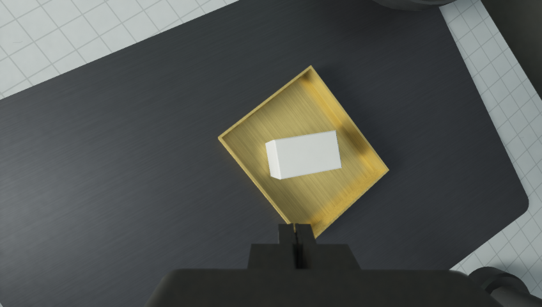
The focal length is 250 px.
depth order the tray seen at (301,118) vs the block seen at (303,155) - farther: the tray
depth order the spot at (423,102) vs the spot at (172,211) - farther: the spot at (423,102)
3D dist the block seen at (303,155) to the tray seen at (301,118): 65 mm
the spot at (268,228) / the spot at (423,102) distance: 244 mm
